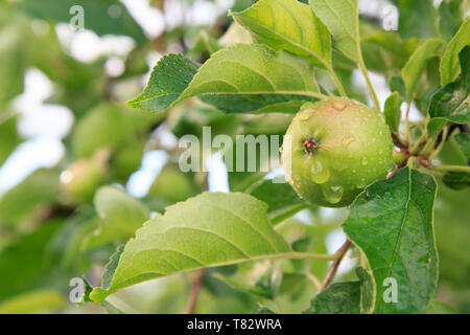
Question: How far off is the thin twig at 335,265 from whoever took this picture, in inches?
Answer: about 12.2 in

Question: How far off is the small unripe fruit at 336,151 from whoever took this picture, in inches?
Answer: about 10.4 in

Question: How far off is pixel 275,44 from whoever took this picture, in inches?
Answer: about 11.3 in

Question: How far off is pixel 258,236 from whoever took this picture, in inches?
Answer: about 11.7 in

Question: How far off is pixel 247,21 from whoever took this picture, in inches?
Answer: about 11.0 in

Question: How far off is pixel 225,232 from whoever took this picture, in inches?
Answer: about 11.4 in

